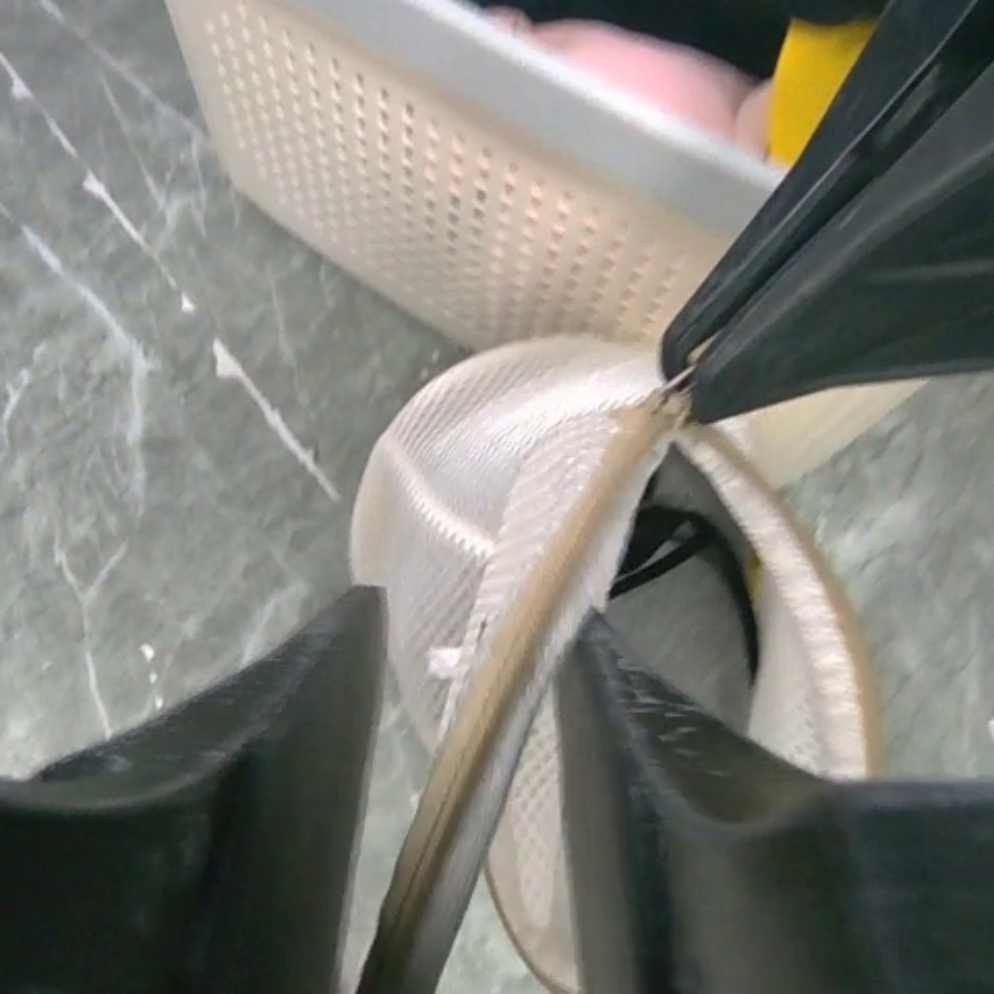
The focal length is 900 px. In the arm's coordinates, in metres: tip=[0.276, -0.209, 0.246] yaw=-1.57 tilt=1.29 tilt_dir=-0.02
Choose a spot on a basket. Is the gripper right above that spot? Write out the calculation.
Basket: pixel (535, 208)
Spot straight below the gripper: (436, 771)
Offset right in the image ≈ 0.023 m
Offset up in the image ≈ 0.170 m
Image right, in the arm's axes = (cos(yaw), sin(yaw)) = (cos(-1.57), sin(-1.57)) = (0.001, -1.000)
Image up, in the arm's axes = (-sin(yaw), cos(yaw)) = (1.000, 0.001)
Move = offset right * image right + offset up * image up = 0.023 * (0.001, -1.000) + 0.170 * (1.000, 0.001) = (0.170, -0.023) m
New position = tip + move = (0.276, -0.209) + (0.170, -0.023) = (0.446, -0.232) m
Length of the move = sqrt(0.170^2 + (-0.023)^2) = 0.172 m
Lined up (within 0.02 m)? 0.172 >= 0.02, so no
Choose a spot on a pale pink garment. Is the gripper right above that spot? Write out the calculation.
Pale pink garment: pixel (651, 67)
Spot straight below the gripper: (436, 771)
Offset right in the image ≈ 0.065 m
Offset up in the image ≈ 0.235 m
Image right, in the arm's axes = (cos(yaw), sin(yaw)) = (cos(-1.57), sin(-1.57)) = (0.001, -1.000)
Image up, in the arm's axes = (-sin(yaw), cos(yaw)) = (1.000, 0.001)
Move = offset right * image right + offset up * image up = 0.065 * (0.001, -1.000) + 0.235 * (1.000, 0.001) = (0.235, -0.065) m
New position = tip + move = (0.276, -0.209) + (0.235, -0.065) = (0.511, -0.274) m
Length of the move = sqrt(0.235^2 + (-0.065)^2) = 0.244 m
Lined up (within 0.02 m)? 0.244 >= 0.02, so no
